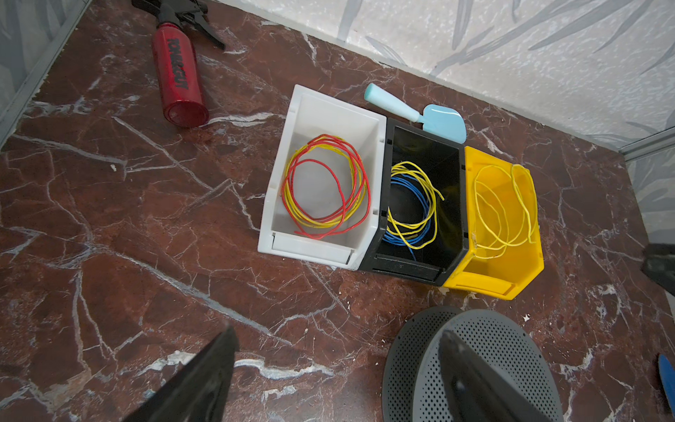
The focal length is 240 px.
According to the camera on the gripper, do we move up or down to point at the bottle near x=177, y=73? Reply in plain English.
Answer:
The gripper, to aim squarely at the bottle near x=177, y=73, must move in the image up.
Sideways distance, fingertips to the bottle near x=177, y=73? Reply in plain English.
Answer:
With respect to the gripper tips, the lateral displacement of the bottle near x=177, y=73 is 18.2 cm to the left.
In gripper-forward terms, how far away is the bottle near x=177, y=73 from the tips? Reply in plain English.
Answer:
The approach-axis offset between the TCP and the bottle near x=177, y=73 is 25.4 cm.
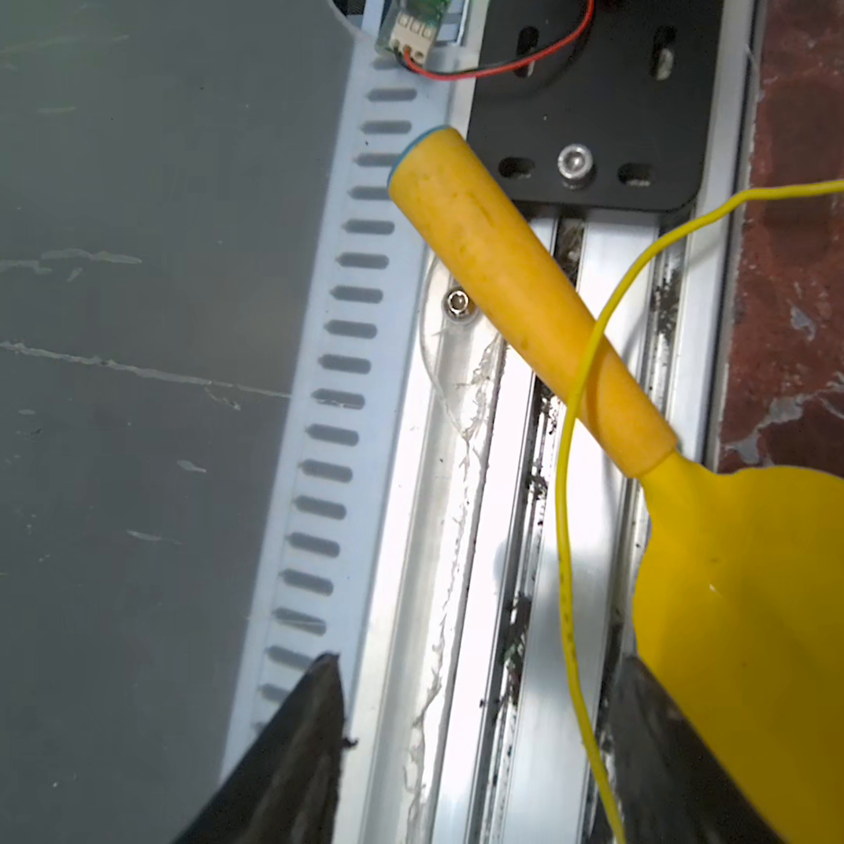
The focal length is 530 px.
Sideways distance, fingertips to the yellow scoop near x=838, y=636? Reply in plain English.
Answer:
With respect to the gripper tips, the lateral displacement of the yellow scoop near x=838, y=636 is 9.0 cm to the right.
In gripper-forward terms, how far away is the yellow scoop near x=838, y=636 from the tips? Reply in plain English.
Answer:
The approach-axis offset between the TCP and the yellow scoop near x=838, y=636 is 2.5 cm.
